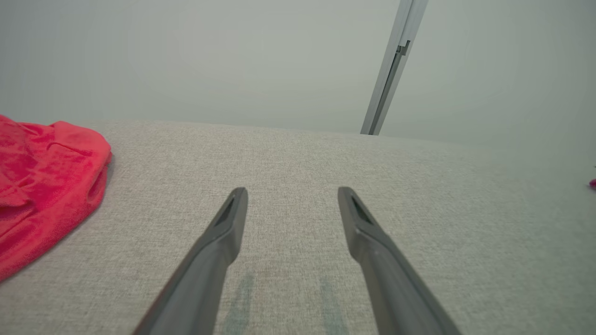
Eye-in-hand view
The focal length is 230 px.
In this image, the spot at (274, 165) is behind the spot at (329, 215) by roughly 2.2in.
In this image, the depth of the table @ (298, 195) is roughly 8.2in.
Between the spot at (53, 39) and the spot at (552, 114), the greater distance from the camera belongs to the spot at (552, 114).
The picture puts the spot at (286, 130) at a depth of 14.0in.
